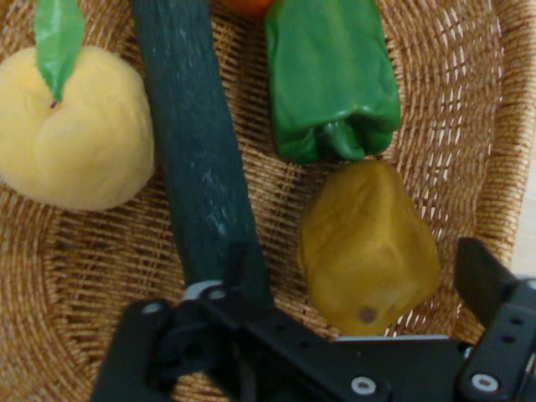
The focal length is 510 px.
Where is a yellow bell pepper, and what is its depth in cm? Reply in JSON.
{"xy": [369, 251], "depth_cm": 21.3}
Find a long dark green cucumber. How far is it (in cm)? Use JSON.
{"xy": [192, 143], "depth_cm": 22.7}
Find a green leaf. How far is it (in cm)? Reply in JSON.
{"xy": [59, 43], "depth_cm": 22.2}
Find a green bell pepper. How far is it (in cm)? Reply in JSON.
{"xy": [330, 75], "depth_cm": 24.1}
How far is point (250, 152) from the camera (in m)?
0.30
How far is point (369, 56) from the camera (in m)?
0.24
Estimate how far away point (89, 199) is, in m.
0.24
